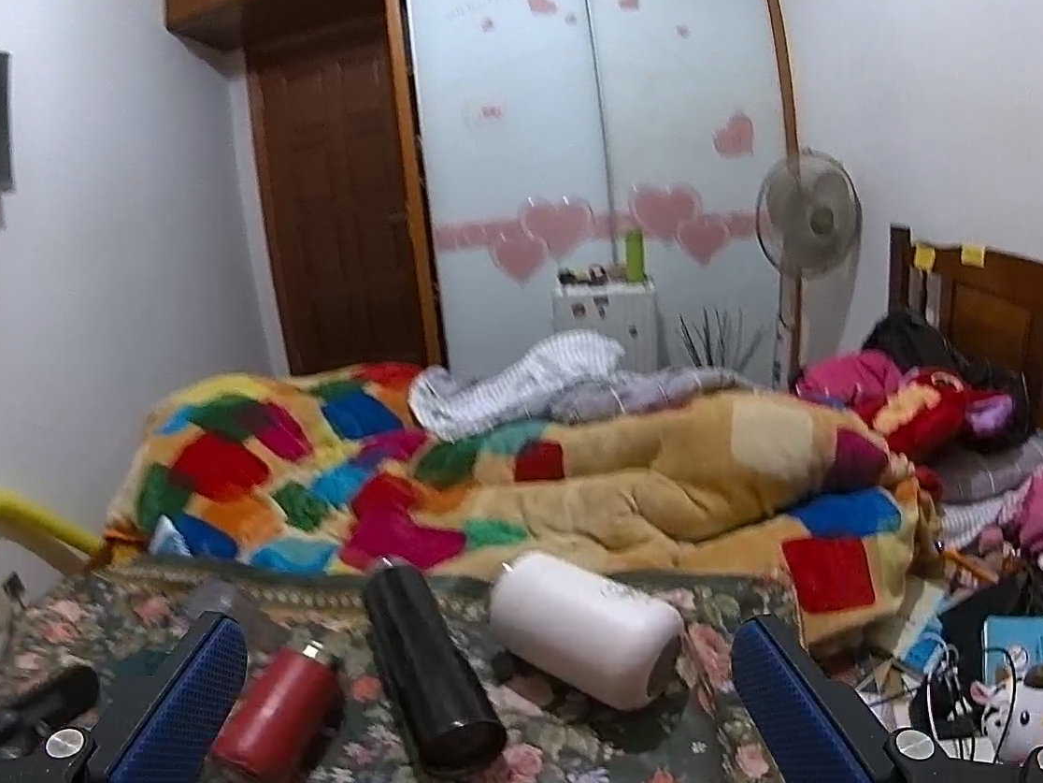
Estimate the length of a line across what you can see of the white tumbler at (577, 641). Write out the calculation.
Actual size ~ 7.9 cm
Opposite edges: (559, 679), (609, 579)
Size in pixels = sqrt((609 - 559)**2 + (679 - 579)**2) = 112 px
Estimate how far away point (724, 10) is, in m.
1.606
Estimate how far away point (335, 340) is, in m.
2.916
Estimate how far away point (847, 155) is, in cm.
147.7
